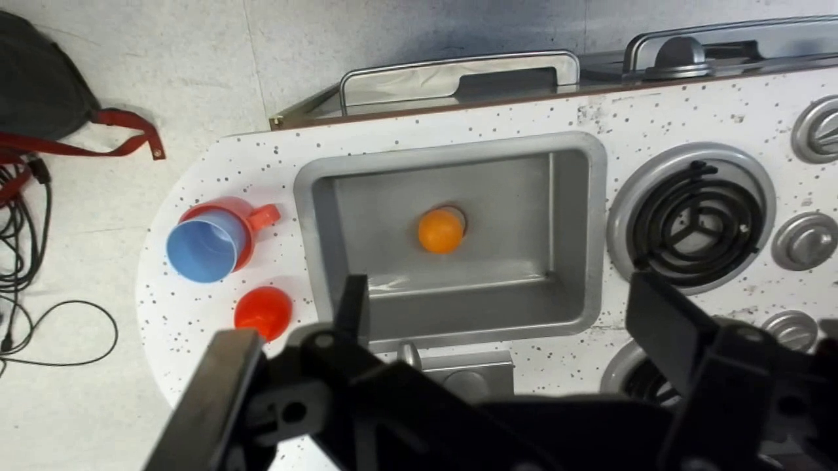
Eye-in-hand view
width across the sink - 10.0 inches
